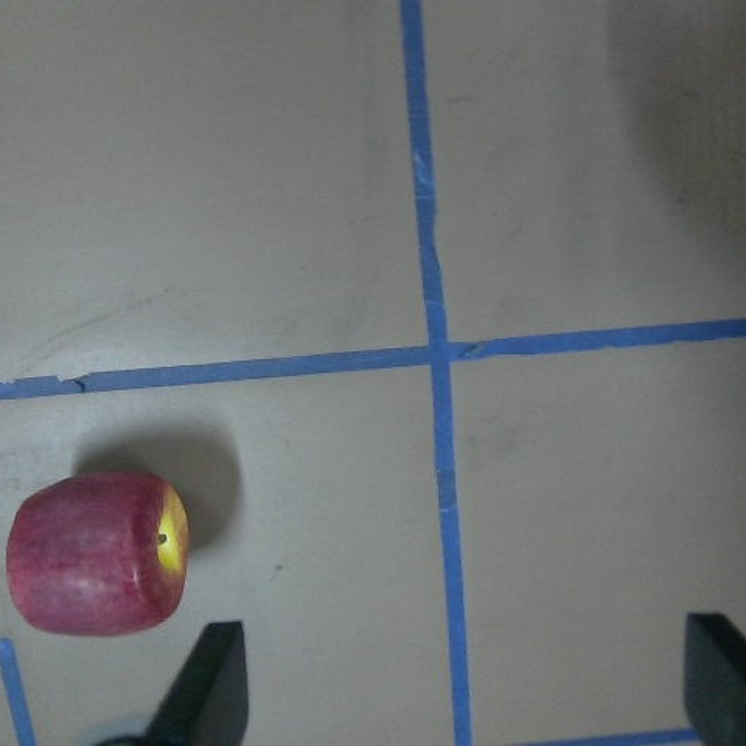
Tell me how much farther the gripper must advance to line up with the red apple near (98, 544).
Roughly 15.2 centimeters.
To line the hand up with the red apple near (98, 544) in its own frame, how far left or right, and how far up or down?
14.7 centimeters left, then 3.4 centimeters down.
